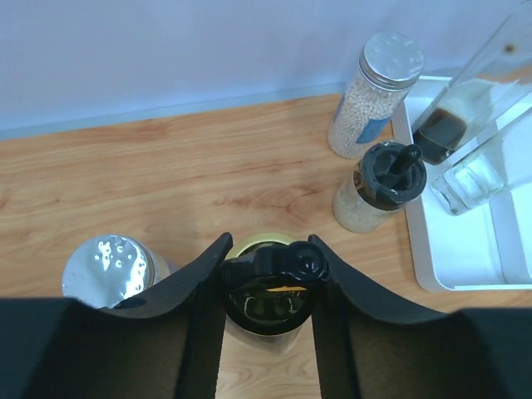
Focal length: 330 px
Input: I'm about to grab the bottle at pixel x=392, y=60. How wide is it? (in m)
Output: about 0.052m
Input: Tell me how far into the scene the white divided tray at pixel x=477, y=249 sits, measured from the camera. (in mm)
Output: about 387mm
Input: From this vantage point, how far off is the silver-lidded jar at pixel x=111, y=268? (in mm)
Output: about 214mm
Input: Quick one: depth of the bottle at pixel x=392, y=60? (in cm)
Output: about 28.8cm
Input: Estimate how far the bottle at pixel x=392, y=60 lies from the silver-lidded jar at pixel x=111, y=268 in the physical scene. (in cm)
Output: about 28.4cm
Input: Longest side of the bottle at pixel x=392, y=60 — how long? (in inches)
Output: about 6.0in
